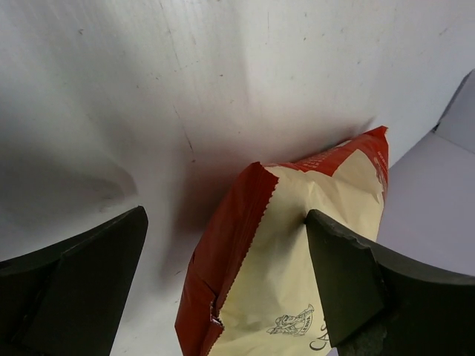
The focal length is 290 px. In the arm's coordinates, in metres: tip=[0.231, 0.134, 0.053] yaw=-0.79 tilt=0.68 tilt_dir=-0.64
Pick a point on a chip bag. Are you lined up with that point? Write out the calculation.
Chip bag: pixel (297, 267)
Where the gripper would land if lowered straight down: (225, 214)
Offset right in the image ≈ 0.018 m
Offset up in the image ≈ -0.021 m
Image right, in the arm's axes = (cos(yaw), sin(yaw)) = (cos(-0.79), sin(-0.79)) = (0.704, -0.710)
Image up, in the arm's axes = (-sin(yaw), cos(yaw)) = (0.710, 0.704)
Move = offset right × image right + offset up × image up = 0.018 × (0.704, -0.710) + (-0.021) × (0.710, 0.704) = (-0.002, -0.028) m
Target = tip + move = (0.231, 0.134) + (-0.002, -0.028) = (0.229, 0.106) m
Length of the move = √((-0.002)² + (-0.028)²) = 0.028 m
Lined up (within 0.02 m)? 0.028 ≥ 0.02, so no
